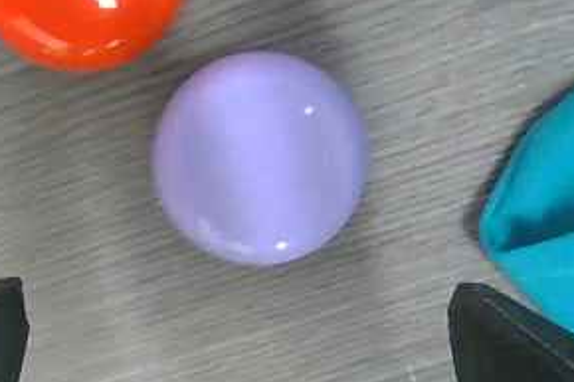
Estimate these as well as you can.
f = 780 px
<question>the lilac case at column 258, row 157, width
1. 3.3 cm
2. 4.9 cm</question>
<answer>2. 4.9 cm</answer>
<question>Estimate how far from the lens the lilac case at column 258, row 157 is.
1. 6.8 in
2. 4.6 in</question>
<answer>1. 6.8 in</answer>
